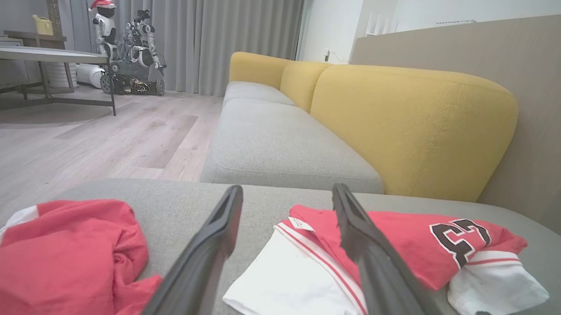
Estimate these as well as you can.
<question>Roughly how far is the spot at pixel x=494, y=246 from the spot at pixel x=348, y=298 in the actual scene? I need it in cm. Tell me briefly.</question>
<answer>Roughly 21.7 centimeters.</answer>
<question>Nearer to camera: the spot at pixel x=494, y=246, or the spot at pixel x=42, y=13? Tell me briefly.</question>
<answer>The nearer one is the spot at pixel x=494, y=246.</answer>
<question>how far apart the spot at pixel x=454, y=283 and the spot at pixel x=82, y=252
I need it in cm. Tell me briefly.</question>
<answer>It's about 41.3 centimeters.</answer>
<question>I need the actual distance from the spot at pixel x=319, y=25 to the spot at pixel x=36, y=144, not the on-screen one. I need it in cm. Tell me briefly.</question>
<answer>Close to 263.8 centimeters.</answer>
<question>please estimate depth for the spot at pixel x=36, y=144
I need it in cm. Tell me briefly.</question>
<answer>It's about 125.3 centimeters away.</answer>
